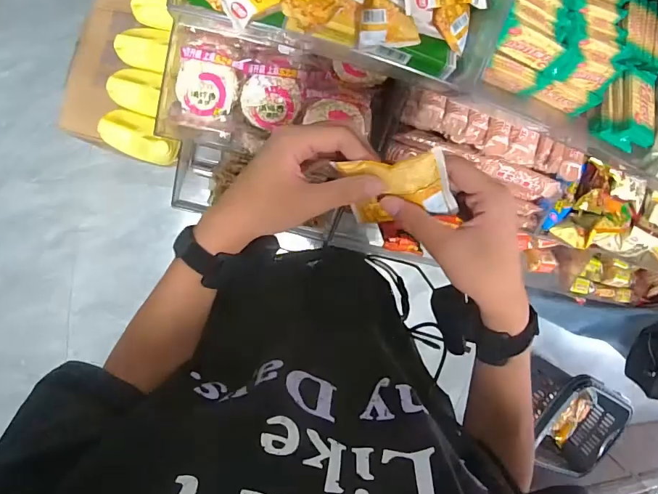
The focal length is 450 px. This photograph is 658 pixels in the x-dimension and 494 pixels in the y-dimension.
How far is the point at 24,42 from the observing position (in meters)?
1.031

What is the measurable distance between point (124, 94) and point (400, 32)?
511 mm

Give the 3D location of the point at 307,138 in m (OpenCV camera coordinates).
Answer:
(-0.016, -0.084, 0.340)

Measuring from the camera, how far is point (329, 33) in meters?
0.414

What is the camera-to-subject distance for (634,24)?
0.428 meters

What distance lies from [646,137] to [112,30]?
1000mm

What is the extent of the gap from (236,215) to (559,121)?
467mm

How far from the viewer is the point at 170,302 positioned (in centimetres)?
35.5

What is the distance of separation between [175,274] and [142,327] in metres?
0.055

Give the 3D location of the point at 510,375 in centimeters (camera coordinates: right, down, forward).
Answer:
(16.1, 11.5, 36.1)

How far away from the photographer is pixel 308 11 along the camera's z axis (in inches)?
14.29

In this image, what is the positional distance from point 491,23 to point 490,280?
24.6cm

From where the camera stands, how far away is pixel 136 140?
695 millimetres

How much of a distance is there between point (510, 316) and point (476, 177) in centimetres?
11.6

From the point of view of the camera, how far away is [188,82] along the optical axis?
0.516 m

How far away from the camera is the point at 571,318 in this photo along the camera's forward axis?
3.984ft

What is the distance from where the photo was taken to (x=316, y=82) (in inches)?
22.22

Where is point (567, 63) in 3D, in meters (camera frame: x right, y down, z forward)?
(0.285, -0.208, 0.439)
